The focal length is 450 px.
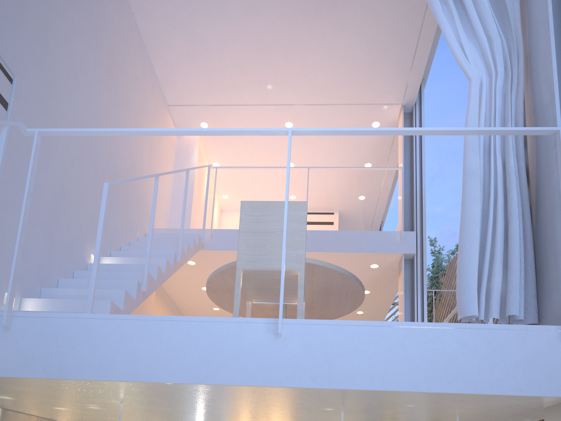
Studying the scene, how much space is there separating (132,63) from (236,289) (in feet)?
7.86

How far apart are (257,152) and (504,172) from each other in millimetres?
3059

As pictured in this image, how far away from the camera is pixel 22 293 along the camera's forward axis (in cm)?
180

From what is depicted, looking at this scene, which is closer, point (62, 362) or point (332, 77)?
point (62, 362)

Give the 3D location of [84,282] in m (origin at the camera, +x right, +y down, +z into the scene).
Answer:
(-0.88, 0.30, 2.06)

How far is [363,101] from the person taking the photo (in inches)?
150

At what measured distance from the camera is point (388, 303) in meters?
3.92

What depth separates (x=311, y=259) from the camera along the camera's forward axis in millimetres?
1527

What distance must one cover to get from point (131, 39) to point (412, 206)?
2054mm

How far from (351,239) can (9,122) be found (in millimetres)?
2332

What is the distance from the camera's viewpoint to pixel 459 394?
0.94 meters

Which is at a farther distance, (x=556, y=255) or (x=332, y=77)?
(x=332, y=77)

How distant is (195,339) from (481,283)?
751 millimetres

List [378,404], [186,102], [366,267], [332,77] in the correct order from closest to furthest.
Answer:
[378,404]
[366,267]
[332,77]
[186,102]

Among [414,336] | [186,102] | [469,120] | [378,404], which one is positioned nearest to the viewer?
[414,336]

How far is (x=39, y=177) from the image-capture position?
2.07 m

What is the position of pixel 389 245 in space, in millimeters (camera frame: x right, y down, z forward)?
(739, 225, 3221)

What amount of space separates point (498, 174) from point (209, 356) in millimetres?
919

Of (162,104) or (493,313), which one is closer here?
(493,313)

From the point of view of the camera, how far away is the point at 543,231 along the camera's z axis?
4.07 ft

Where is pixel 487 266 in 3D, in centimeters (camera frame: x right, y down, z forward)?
(54, 14, 122)

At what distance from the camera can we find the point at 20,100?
202 cm

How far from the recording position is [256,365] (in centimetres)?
99
